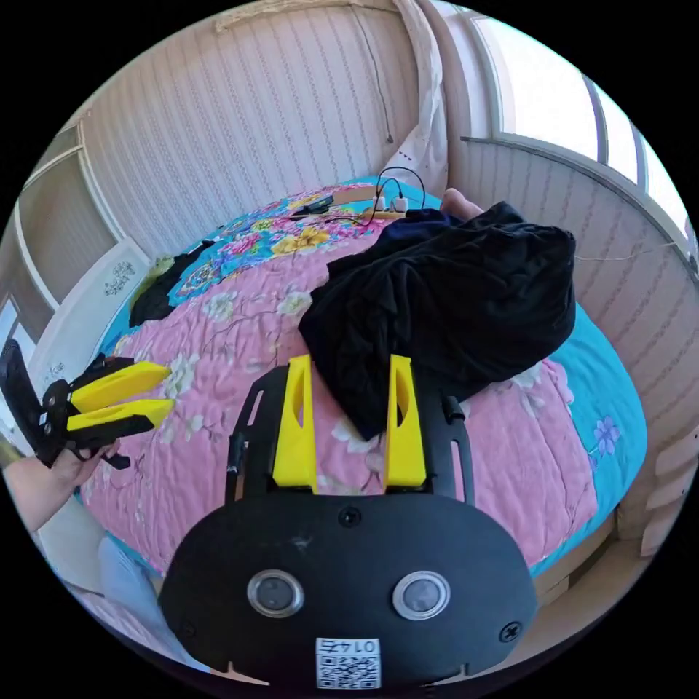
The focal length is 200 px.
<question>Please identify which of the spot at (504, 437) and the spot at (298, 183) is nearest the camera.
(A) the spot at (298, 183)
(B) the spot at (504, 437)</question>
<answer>(B) the spot at (504, 437)</answer>
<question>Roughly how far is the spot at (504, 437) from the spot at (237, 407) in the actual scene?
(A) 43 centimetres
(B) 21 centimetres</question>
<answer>(A) 43 centimetres</answer>
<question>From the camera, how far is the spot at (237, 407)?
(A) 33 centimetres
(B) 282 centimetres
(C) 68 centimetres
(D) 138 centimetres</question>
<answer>(A) 33 centimetres</answer>
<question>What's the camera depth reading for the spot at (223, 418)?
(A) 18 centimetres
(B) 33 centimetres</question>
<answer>(B) 33 centimetres</answer>
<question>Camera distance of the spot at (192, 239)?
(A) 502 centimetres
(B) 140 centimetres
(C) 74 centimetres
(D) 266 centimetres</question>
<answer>(B) 140 centimetres</answer>
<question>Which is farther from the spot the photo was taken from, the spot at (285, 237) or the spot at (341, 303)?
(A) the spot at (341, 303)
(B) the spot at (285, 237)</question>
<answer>(B) the spot at (285, 237)</answer>
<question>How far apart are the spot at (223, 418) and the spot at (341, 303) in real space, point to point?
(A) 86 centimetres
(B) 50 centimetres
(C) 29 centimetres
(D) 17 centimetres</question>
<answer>(C) 29 centimetres</answer>
